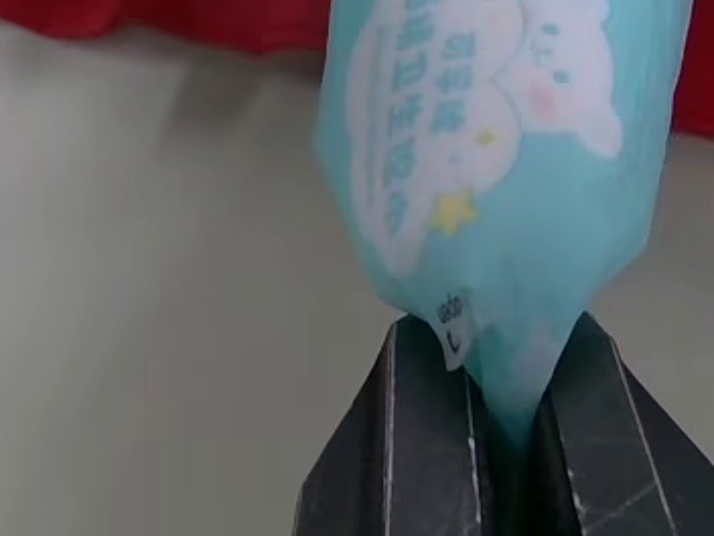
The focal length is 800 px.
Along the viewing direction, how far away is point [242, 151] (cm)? 15.7 centimeters.
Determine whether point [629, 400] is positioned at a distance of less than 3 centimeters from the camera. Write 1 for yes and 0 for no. 0
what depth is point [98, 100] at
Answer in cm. 17.3 centimeters.
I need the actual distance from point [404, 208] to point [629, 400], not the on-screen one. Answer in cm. 2.7 centimeters.
